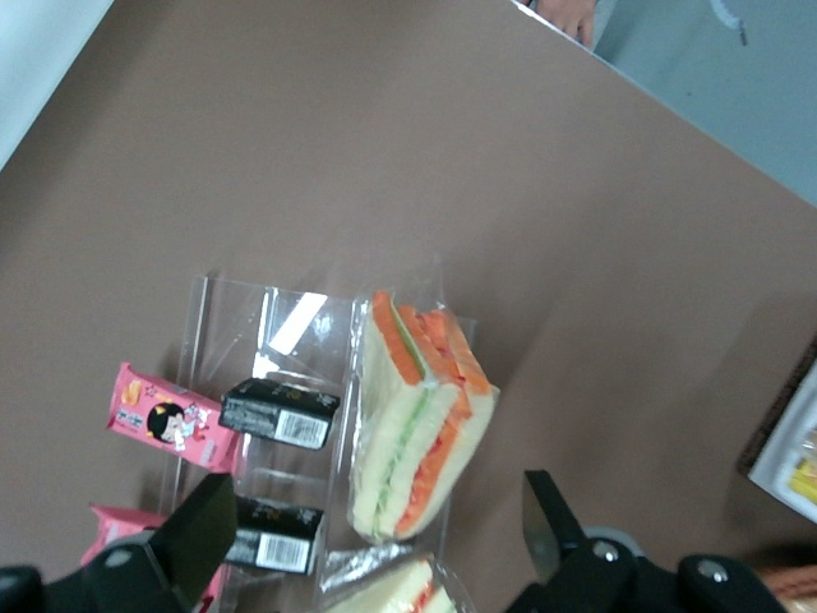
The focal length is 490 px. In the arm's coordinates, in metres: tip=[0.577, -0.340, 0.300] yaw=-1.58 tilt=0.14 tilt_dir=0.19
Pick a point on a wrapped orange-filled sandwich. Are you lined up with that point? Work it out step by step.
Wrapped orange-filled sandwich: at (419, 427)
Spot straight below the gripper: (398, 424)
Error right in the image ≈ 0.010 m
Error up in the image ≈ -0.002 m
Image right, in the arm's axes = (cos(yaw), sin(yaw)) = (cos(-1.58), sin(-1.58)) = (-0.009, -1.000)
Image up, in the arm's axes = (-sin(yaw), cos(yaw)) = (1.000, -0.009)
Move = error right × image right + error up × image up = 0.010 × (-0.009, -1.000) + (-0.002) × (1.000, -0.009) = (-0.002, -0.010) m
Target = tip + move = (0.577, -0.340) + (-0.002, -0.010) = (0.575, -0.350) m
Length of the move = √((-0.002)² + (-0.010)²) = 0.010 m
Lined up (within 0.02 m)? 0.010 < 0.02, so yes
